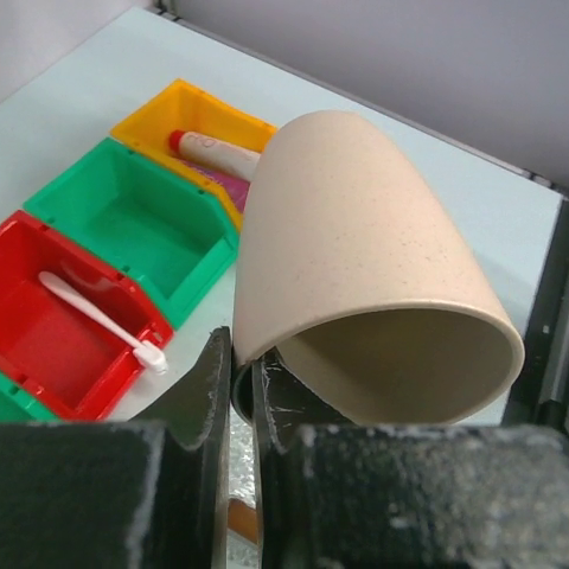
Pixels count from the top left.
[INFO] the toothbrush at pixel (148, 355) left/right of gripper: Left
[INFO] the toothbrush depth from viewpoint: 39 cm
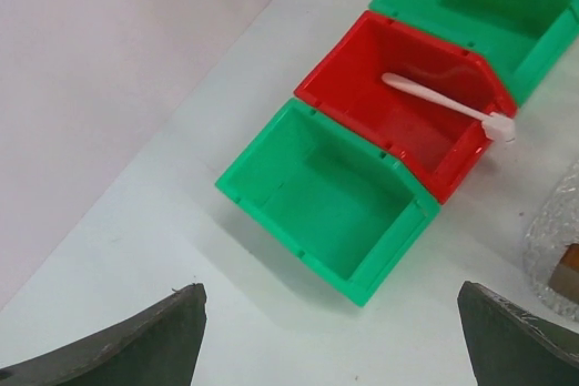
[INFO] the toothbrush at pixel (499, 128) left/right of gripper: Right
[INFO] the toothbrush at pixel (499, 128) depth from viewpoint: 38 cm
